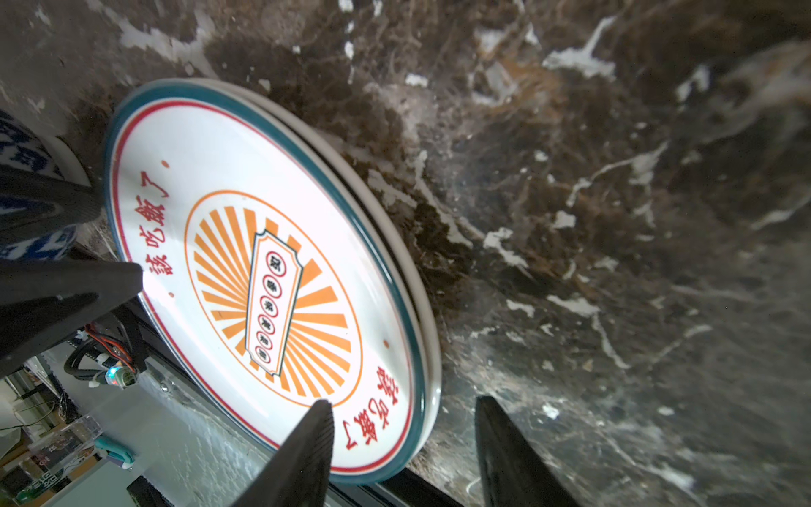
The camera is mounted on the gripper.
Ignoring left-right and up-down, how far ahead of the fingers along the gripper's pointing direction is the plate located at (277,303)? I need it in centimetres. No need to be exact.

5

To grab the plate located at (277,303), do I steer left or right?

left

